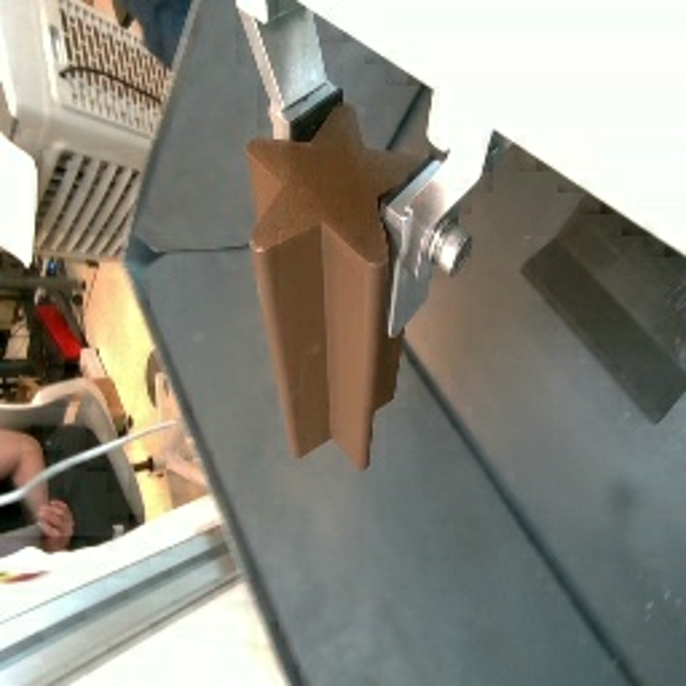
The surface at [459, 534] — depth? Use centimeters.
about 35.3 cm
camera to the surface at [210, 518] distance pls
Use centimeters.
about 42.6 cm
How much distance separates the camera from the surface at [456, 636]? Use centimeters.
about 32.6 cm
